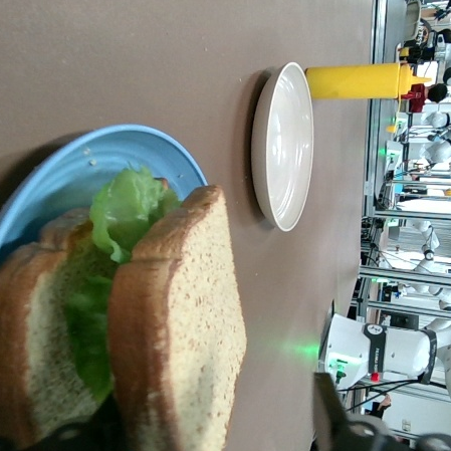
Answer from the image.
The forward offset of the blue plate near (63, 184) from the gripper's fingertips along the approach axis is 1.1 inches.
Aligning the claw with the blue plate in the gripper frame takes 3.2 inches left and 3.4 inches up.
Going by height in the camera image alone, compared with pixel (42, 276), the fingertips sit lower.
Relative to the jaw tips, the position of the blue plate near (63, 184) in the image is higher.
